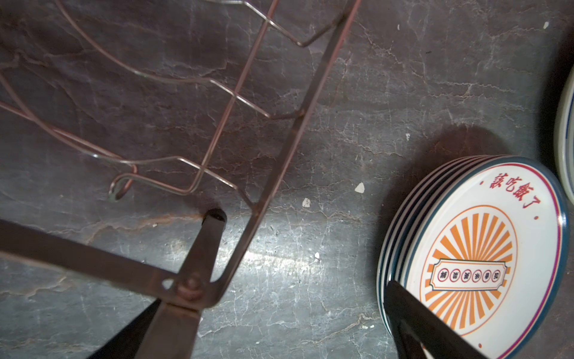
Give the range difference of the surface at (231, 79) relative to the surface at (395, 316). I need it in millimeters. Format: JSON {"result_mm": 46}
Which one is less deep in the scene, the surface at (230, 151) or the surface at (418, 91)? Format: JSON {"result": "surface at (230, 151)"}
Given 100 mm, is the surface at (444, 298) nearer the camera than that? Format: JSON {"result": false}
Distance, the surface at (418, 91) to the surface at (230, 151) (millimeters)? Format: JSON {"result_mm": 161}
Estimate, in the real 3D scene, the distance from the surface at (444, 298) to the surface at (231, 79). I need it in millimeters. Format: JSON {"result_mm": 234}
